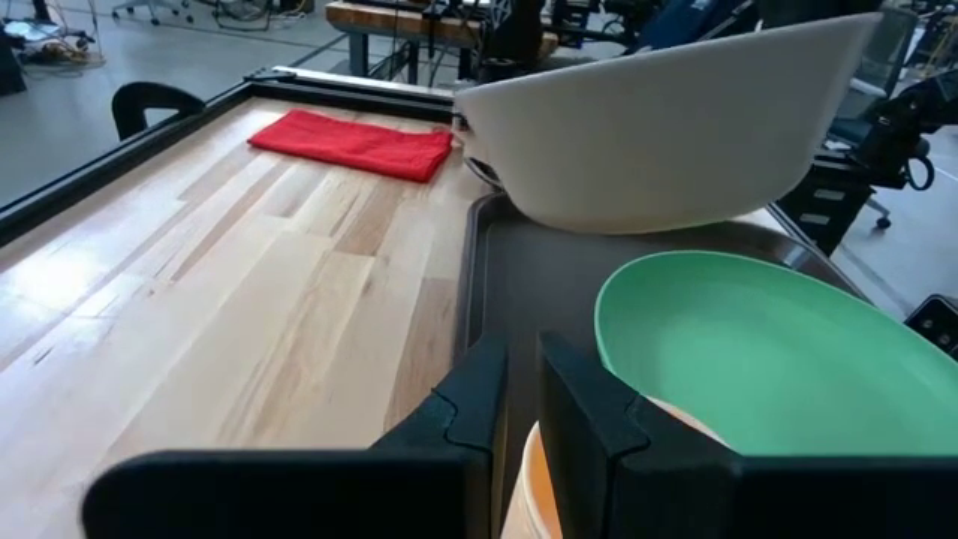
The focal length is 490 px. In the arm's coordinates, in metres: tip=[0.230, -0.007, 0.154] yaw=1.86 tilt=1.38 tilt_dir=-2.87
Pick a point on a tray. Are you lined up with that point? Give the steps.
Tray: pixel (536, 268)
Where the gripper would land if lowered vertically: below the image
Gap right in the image ≈ 0.054 m
Gap up in the image ≈ 0.298 m
Image right, in the arm's axes = (cos(yaw), sin(yaw)) = (cos(1.86), sin(1.86)) = (-0.285, 0.958)
Image up, in the arm's axes = (-sin(yaw), cos(yaw)) = (-0.958, -0.285)
Move = gap right * image right + gap up * image up = 0.054 * (-0.285, 0.958) + 0.298 * (-0.958, -0.285) = (-0.301, -0.033) m
Goal = tip + move = (0.230, -0.007) + (-0.301, -0.033) = (-0.071, -0.040) m
Length of the move = sqrt((-0.301)^2 + (-0.033)^2) = 0.303 m
Lined up (within 0.02 m)? 0.303 >= 0.02, so no
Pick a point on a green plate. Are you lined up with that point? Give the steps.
Green plate: pixel (734, 337)
Where the gripper would land if lowered vertically: below the image
Gap right in the image ≈ 0.208 m
Gap up in the image ≈ 0.221 m
Image right, in the arm's axes = (cos(yaw), sin(yaw)) = (cos(1.86), sin(1.86)) = (-0.285, 0.958)
Image up, in the arm's axes = (-sin(yaw), cos(yaw)) = (-0.958, -0.285)
Move = gap right * image right + gap up * image up = 0.208 * (-0.285, 0.958) + 0.221 * (-0.958, -0.285) = (-0.271, 0.136) m
Goal = tip + move = (0.230, -0.007) + (-0.271, 0.136) = (-0.041, 0.129) m
Length of the move = sqrt((-0.271)^2 + 0.136^2) = 0.303 m
Lined up (within 0.02 m)? 0.303 >= 0.02, so no
